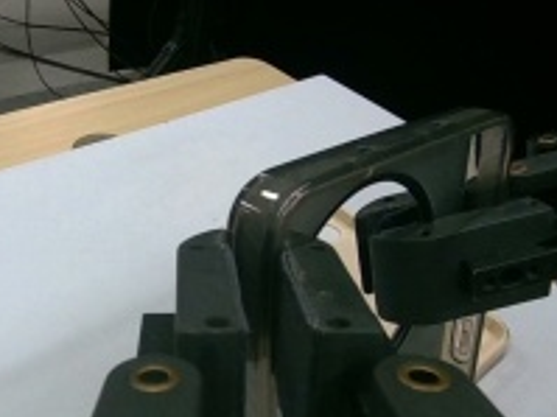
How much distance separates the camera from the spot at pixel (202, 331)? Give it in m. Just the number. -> 0.075
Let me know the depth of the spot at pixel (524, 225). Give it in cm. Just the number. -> 14.2
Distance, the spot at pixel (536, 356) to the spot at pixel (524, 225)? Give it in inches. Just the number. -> 10.3
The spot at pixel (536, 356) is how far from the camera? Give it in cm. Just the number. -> 37.2
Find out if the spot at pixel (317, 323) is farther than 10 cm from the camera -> no
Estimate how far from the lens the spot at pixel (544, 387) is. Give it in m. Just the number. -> 0.354
